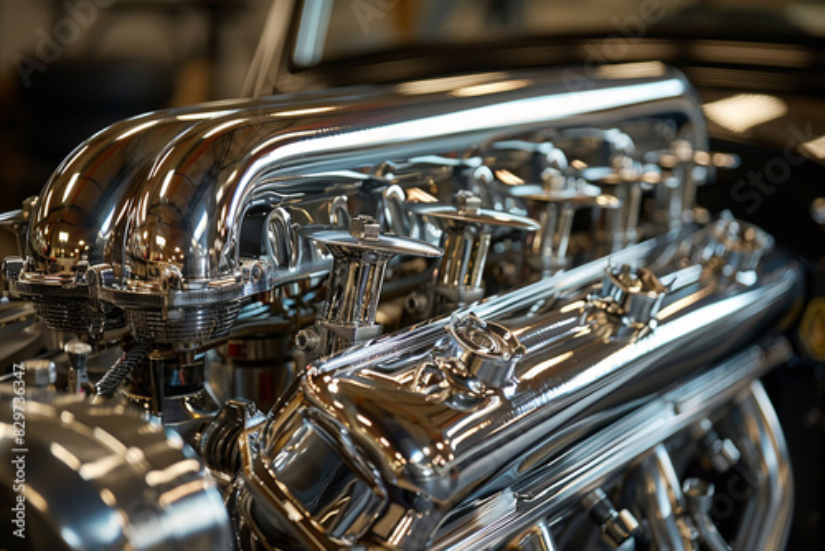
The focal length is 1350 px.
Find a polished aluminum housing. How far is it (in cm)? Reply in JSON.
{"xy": [279, 174], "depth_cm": 89.8}
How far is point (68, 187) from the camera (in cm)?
84.1
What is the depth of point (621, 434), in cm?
102.6
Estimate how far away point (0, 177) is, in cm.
117.7
